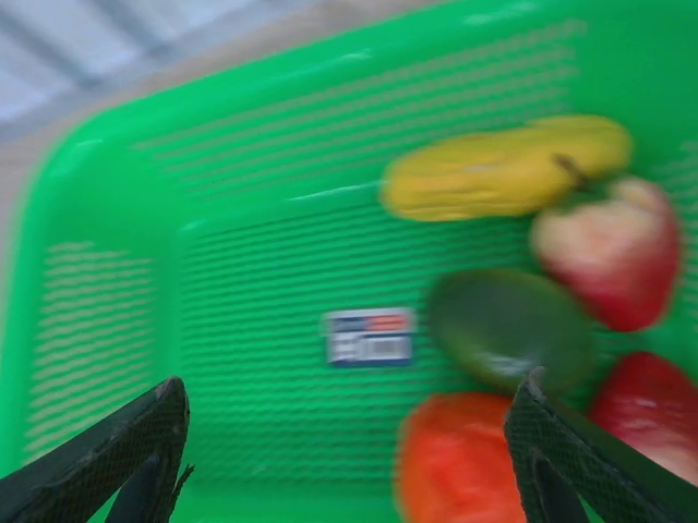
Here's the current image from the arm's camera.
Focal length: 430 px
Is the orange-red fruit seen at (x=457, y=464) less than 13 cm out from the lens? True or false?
False

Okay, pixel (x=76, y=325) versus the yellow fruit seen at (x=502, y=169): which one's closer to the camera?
The yellow fruit seen at (x=502, y=169)

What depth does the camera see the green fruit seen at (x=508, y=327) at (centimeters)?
18.4 cm

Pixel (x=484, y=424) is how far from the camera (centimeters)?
17.4 cm

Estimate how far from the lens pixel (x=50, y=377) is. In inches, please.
9.3 in

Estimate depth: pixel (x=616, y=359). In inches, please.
8.4 in

